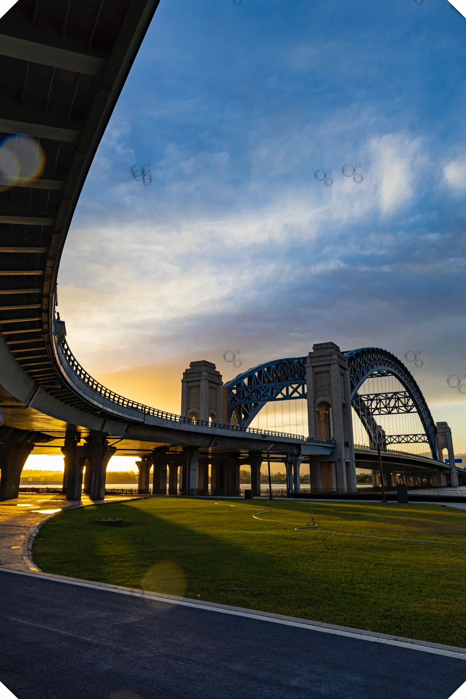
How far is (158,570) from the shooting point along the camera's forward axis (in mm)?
13836

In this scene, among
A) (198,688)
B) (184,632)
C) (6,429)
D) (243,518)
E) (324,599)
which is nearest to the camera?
(198,688)

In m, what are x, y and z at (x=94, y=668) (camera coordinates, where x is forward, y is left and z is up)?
(7.06, 2.07, -4.77)

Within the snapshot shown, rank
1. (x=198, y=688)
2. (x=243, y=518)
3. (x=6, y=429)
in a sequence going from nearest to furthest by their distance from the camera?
(x=198, y=688)
(x=243, y=518)
(x=6, y=429)

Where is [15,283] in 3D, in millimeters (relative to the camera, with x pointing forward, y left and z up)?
(19266, 8865, 2697)

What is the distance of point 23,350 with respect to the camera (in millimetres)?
26672

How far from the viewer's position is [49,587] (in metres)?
11.9

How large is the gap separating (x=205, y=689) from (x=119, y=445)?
68849 millimetres

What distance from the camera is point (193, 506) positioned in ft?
140

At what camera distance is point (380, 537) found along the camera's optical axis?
21.3m

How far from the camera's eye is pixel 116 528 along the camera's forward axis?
976 inches

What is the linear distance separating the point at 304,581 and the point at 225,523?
1535cm

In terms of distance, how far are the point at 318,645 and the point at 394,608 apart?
2970 mm

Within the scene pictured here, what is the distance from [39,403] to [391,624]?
34.7m

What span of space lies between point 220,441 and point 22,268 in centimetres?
5970

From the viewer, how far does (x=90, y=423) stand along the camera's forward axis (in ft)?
175

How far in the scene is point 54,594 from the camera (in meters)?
11.2

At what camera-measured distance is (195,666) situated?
280 inches

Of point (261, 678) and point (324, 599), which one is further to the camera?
point (324, 599)

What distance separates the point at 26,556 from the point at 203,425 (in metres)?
57.9

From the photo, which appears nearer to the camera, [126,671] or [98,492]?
[126,671]

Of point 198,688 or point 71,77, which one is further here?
point 71,77

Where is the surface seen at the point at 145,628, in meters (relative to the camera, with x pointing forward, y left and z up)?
(8.72, 1.62, -5.16)
